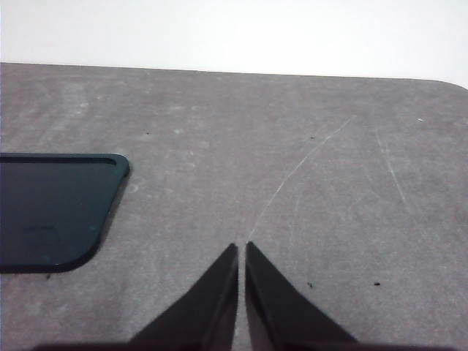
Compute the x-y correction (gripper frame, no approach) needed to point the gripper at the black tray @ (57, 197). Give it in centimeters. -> Left by 17.7cm; down by 6.4cm.
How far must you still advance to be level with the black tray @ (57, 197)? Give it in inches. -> 7.4in.
